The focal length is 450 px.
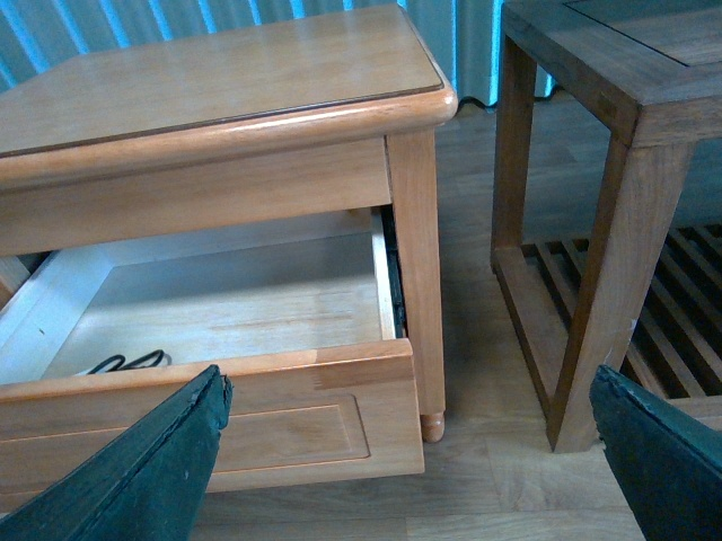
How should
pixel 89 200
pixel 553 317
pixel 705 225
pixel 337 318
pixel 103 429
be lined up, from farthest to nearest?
pixel 705 225 → pixel 553 317 → pixel 337 318 → pixel 89 200 → pixel 103 429

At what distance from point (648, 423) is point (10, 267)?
1.717ft

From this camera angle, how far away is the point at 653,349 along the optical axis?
0.640 metres

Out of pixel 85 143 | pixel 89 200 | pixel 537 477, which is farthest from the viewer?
pixel 537 477

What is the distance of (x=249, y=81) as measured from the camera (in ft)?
1.296

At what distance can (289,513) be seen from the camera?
59.3 centimetres

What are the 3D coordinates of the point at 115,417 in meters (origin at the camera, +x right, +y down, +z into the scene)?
(-0.159, 0.092, 0.287)

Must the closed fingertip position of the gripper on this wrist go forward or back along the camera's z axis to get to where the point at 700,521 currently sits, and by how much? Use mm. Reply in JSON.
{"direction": "back", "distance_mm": 29}

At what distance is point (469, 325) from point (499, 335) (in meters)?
0.054

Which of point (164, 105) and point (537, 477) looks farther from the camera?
point (537, 477)

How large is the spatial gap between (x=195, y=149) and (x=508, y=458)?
543 mm

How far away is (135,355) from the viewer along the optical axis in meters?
0.437

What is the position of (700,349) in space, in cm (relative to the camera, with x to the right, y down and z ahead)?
(46.8, 10.3, 61.6)

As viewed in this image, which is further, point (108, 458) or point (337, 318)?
point (337, 318)

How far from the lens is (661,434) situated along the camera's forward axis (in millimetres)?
78

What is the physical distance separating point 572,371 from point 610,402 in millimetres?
448

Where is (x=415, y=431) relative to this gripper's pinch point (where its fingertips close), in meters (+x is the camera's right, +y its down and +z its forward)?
(0.029, 0.084, 0.206)

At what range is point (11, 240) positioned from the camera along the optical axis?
386mm

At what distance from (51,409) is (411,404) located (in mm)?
228

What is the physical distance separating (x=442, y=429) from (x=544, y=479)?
14.2 centimetres

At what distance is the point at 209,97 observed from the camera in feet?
1.226

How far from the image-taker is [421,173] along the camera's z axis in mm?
355

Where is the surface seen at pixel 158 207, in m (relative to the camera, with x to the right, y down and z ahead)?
(-0.168, -0.056, 0.368)

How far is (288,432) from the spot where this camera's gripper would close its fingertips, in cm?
22.5

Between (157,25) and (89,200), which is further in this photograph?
(157,25)

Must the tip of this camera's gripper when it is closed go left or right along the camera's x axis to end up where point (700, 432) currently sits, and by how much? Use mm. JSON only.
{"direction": "right", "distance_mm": 50}

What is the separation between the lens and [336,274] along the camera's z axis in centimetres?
48.7
